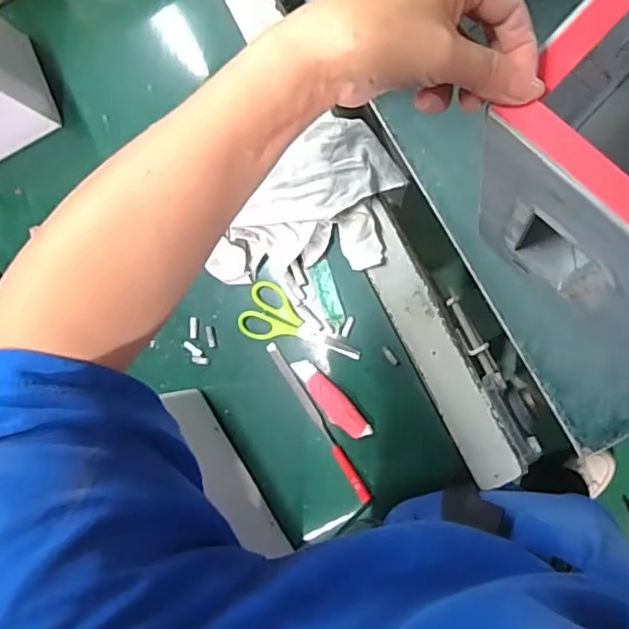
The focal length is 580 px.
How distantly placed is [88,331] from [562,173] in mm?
222

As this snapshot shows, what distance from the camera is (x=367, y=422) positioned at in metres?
0.571

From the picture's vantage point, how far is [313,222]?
0.573m

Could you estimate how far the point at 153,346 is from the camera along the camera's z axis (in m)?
0.648

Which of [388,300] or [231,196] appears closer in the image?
[231,196]

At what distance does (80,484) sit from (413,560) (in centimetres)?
18.7

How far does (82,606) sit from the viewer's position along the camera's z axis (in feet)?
0.706

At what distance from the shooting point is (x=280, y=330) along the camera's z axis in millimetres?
604

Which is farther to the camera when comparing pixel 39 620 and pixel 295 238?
pixel 295 238

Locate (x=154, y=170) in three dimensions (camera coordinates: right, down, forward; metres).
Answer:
(-0.064, -0.059, 0.245)

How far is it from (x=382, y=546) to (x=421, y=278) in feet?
0.947

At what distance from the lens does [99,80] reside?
0.713m

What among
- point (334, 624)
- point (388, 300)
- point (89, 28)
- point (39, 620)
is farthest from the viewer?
point (89, 28)

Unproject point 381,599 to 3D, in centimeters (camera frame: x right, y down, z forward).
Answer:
(3.5, 14.4, 29.4)

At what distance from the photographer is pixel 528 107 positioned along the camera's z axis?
251 mm

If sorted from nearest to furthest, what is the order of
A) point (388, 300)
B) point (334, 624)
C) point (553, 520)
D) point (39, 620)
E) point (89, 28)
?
point (39, 620) → point (334, 624) → point (553, 520) → point (388, 300) → point (89, 28)

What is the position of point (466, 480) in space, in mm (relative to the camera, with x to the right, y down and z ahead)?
(146, 158, 540)

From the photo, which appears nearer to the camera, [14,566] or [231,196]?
[14,566]

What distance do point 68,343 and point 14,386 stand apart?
0.084 feet

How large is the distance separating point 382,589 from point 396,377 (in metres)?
0.281

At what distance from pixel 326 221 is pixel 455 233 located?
0.132m

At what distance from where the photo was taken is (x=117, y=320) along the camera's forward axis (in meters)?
0.266

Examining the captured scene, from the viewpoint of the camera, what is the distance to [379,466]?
0.570m
